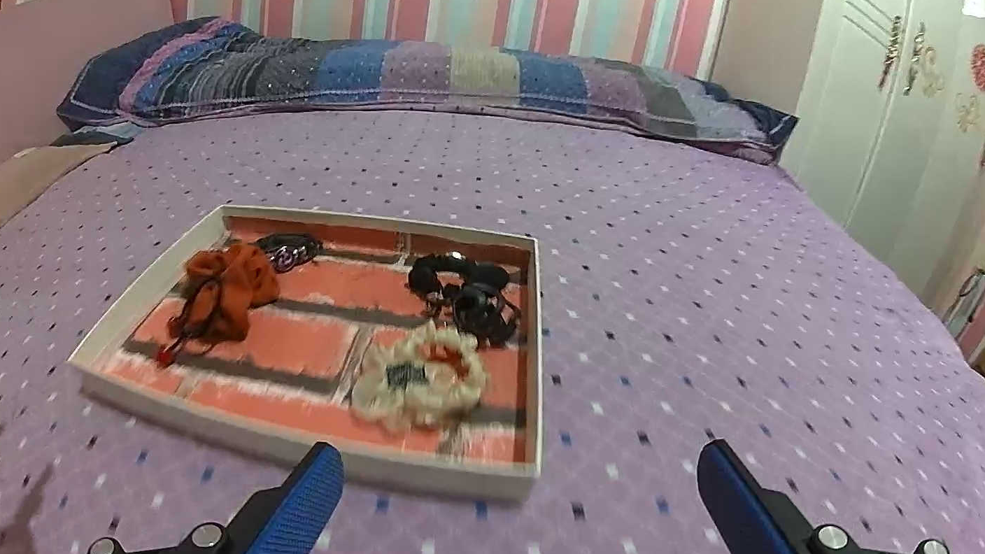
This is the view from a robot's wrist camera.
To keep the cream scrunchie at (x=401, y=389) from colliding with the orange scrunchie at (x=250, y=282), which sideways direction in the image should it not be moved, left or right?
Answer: Left
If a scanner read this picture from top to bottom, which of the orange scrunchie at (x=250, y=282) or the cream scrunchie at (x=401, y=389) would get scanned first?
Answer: The orange scrunchie
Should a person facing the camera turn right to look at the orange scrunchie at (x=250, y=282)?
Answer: Yes
